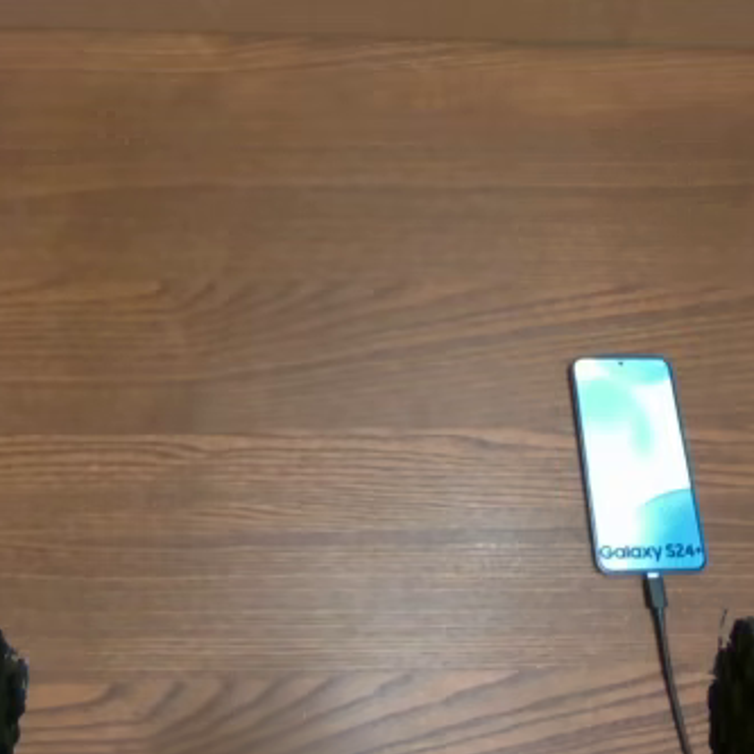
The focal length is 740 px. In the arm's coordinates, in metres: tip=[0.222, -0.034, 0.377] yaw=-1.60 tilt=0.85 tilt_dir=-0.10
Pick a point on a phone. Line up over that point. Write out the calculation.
Phone: at (648, 540)
Where the gripper would land: (313, 705)
Offset right in the picture ≈ 0.222 m
Offset up in the picture ≈ 0.107 m
Picture right, in the arm's axes = (cos(yaw), sin(yaw)) = (cos(-1.60), sin(-1.60)) = (-0.029, -1.000)
Picture up, in the arm's axes = (-sin(yaw), cos(yaw)) = (1.000, -0.029)
Move = offset right × picture right + offset up × picture up = 0.222 × (-0.029, -1.000) + 0.107 × (1.000, -0.029) = (0.101, -0.225) m
Target = tip + move = (0.222, -0.034) + (0.101, -0.225) = (0.323, -0.259) m
Distance to move = √(0.101² + (-0.225)²) = 0.247 m
Already lined up (within 0.02 m)? 0.247 ≥ 0.02, so no
